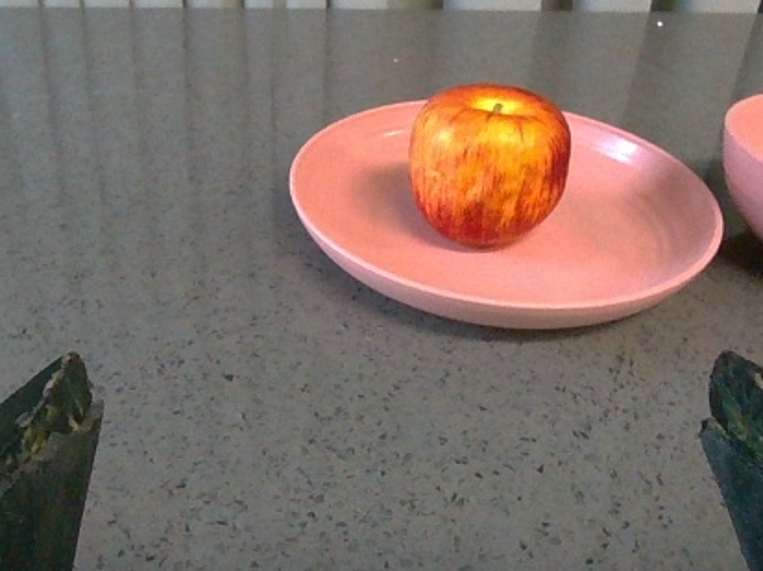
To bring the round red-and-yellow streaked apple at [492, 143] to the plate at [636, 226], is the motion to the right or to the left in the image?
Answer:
right
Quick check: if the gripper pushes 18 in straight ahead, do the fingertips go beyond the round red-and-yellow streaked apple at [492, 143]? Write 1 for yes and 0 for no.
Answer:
1
